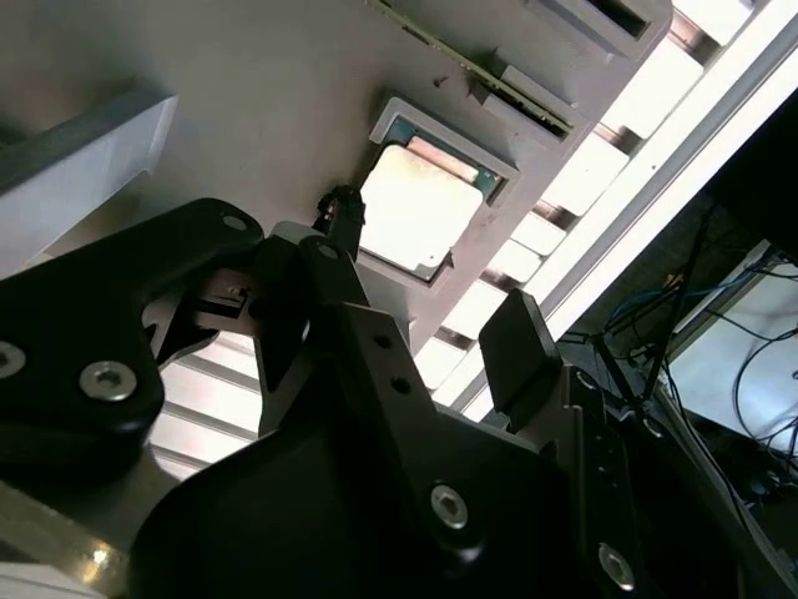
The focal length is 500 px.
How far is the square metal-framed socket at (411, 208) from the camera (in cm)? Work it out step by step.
Physical size ~ 6.4 cm
Edge pixels: (375, 271), (456, 133)
Size in pixels = sqrt((456 - 375)**2 + (271 - 133)**2) = 160 px
Depth = focal length * physical size / size in pixels = 500 * 6.4 / 160 = 20.0 cm
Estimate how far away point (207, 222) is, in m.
0.104
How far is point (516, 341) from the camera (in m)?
0.142
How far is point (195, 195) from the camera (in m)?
0.202
